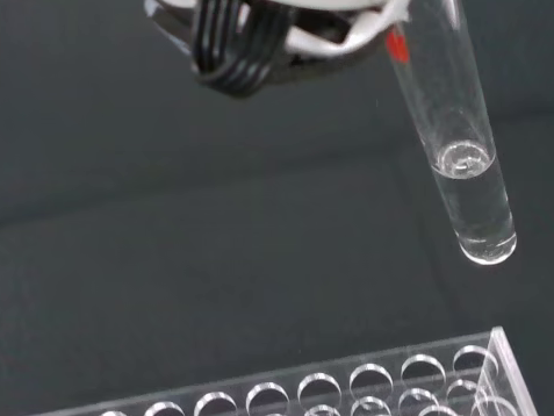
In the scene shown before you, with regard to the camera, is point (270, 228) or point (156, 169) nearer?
point (270, 228)

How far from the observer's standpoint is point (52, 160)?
1.777ft

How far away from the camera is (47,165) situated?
539 millimetres

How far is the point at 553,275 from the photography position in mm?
440

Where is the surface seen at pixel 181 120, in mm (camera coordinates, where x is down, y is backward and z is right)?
(-69, -558, -75)

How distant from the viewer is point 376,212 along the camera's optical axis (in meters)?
0.48

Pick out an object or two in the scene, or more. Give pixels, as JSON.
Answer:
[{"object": "clear glass test tube", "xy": [463, 149]}]

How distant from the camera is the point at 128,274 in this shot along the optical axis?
468 mm

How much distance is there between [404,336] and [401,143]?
0.16 meters

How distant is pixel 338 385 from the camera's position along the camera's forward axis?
0.36m

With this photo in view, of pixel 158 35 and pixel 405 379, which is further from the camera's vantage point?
pixel 158 35

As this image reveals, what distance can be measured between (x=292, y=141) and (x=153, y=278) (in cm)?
15.0

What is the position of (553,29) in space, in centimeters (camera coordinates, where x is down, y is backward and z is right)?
(-14.5, -58.8, 22.4)

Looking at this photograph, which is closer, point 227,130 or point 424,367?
point 424,367

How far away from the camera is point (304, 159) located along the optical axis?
52.0 cm

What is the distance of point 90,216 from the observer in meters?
0.50

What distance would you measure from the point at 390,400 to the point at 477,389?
4.4cm

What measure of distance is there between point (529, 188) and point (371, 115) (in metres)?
0.13
